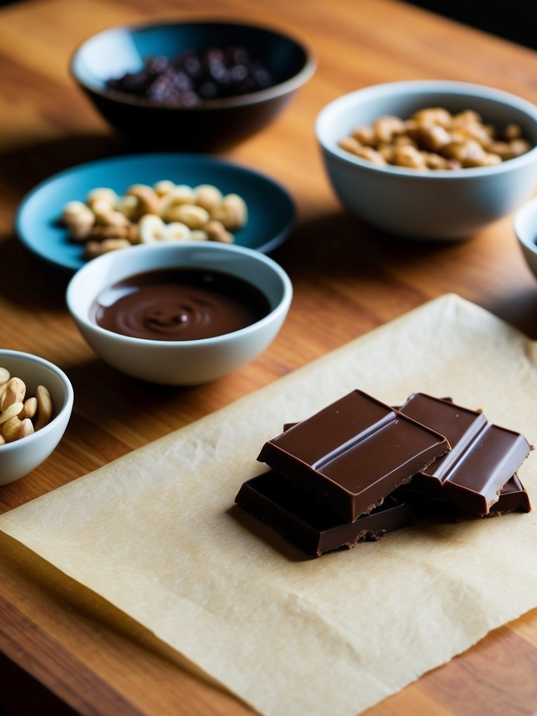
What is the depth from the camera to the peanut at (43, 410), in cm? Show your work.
Edges: (41, 385), (42, 428)
Real size parallel to the image plane ~ 2.1 cm
Apparent size = sqrt((42 - 41)**2 + (428 - 385)**2) = 43 px
Focal length ~ 1520 px
Depth = focal length * real size / apparent size = 1520 * 2.1 / 43 = 74.2 cm
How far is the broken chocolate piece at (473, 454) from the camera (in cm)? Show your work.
Edges: (399, 407), (530, 510)
Real size parallel to the image plane ~ 8.2 cm
Apparent size = sqrt((530 - 399)**2 + (510 - 407)**2) = 167 px
Depth = focal length * real size / apparent size = 1520 * 8.2 / 167 = 74.6 cm
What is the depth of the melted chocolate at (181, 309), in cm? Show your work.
Edges: (94, 305), (269, 305)
Real size parallel to the image plane ~ 9.6 cm
Apparent size = 269 - 94 = 175 px
Depth = focal length * real size / apparent size = 1520 * 9.6 / 175 = 83.4 cm
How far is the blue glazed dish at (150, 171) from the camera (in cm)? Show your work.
Edges: (14, 222), (291, 195)
Real size parallel to the image plane ~ 17.5 cm
Apparent size = sqrt((291 - 14)**2 + (222 - 195)**2) = 278 px
Depth = focal length * real size / apparent size = 1520 * 17.5 / 278 = 95.7 cm
